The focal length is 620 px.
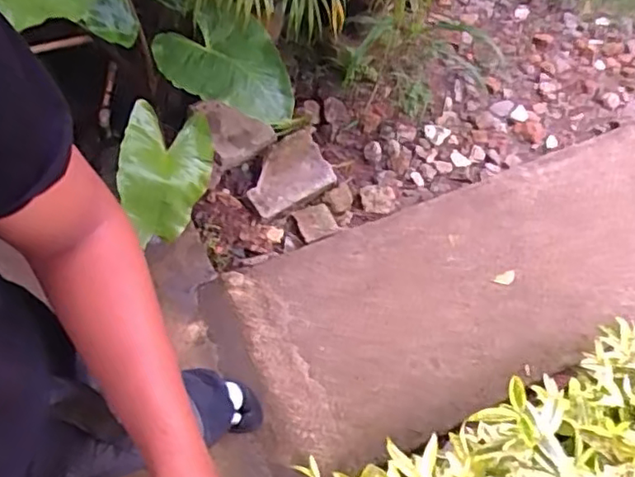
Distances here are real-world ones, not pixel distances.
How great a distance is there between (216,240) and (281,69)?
604 mm

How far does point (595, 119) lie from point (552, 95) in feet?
0.57

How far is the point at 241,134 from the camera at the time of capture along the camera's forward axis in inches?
72.25

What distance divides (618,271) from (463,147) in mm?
617

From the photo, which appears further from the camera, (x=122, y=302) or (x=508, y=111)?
(x=508, y=111)

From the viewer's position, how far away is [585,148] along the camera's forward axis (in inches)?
80.38

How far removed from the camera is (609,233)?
1.94 m

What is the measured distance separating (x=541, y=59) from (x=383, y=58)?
0.64 meters

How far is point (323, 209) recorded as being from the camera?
1.85 m

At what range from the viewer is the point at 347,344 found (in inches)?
64.08

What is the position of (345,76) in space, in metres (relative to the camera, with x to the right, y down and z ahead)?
(0.093, -0.530, 2.028)

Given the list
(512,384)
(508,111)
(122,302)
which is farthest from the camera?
(508,111)

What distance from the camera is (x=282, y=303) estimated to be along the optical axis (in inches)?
65.61

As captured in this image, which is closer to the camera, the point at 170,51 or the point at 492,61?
the point at 170,51

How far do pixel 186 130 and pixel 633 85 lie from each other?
5.897ft

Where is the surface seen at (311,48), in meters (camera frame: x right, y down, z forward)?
(-0.020, -0.618, 2.012)

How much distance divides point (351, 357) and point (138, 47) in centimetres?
100.8

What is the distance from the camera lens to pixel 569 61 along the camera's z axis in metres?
2.24

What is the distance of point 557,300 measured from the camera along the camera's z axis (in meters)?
1.80

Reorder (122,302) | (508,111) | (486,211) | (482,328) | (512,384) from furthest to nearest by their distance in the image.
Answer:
1. (508,111)
2. (486,211)
3. (482,328)
4. (512,384)
5. (122,302)

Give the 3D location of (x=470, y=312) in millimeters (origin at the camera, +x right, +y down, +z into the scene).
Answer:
(430, 208, 1743)

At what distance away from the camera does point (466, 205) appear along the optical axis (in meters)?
1.94

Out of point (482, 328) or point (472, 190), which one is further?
point (472, 190)
